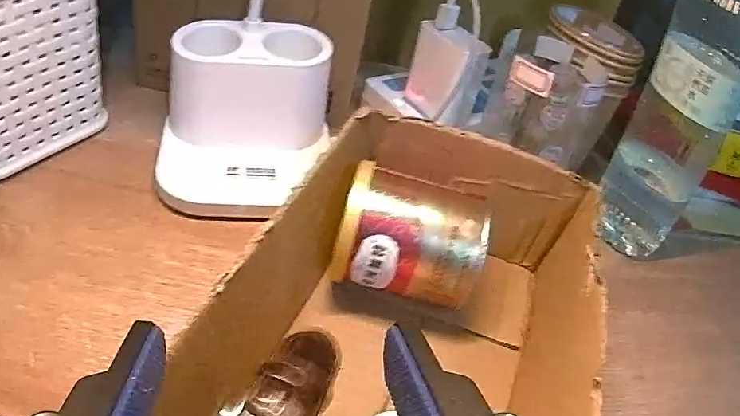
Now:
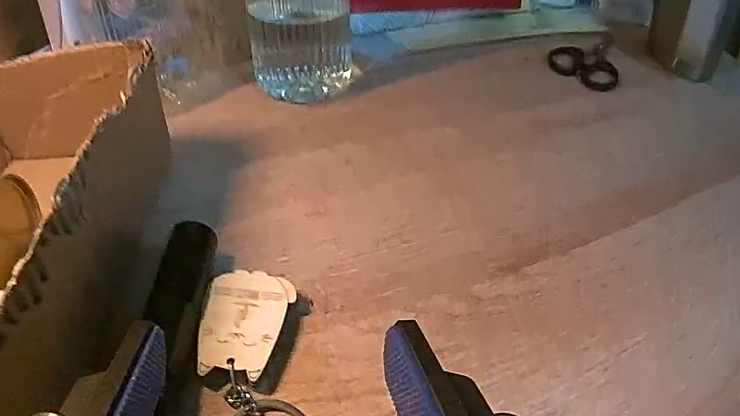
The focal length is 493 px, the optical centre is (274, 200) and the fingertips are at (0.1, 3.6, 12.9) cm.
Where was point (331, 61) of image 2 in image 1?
[660, 229]
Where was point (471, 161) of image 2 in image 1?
[724, 357]
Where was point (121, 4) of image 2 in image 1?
[553, 116]
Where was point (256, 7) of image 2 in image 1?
[628, 152]
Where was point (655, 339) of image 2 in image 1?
out of view
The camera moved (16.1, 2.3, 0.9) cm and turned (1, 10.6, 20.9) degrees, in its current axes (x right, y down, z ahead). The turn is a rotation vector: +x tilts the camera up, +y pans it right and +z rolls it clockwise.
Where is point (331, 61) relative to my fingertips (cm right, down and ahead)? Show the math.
Same point in image 1: (660, 229)
Lens distortion: too large to triangulate
Estimated depth ≈ 28.1 cm
Right of the camera ≈ 3.4 cm
Down from the camera ≈ -8.2 cm
From the fingertips = (right, down, depth) - fingertips = (3.4, -8.2, 28.1) - (0.1, 3.6, 12.9) = (3.3, -11.8, 15.2) cm
If I closed now, would that point be between the fingertips? no
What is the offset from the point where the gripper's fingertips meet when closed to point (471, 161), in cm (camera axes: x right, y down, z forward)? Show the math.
Same point in image 1: (724, 357)
Lens distortion: too large to triangulate
Estimated depth ≈ 24.3 cm
Right of the camera ≈ 10.4 cm
Down from the camera ≈ -2.0 cm
From the fingertips = (right, down, depth) - fingertips = (10.4, -2.0, 24.3) - (0.1, 3.6, 12.9) = (10.3, -5.6, 11.4) cm
If I closed now, would that point be between the fingertips? no
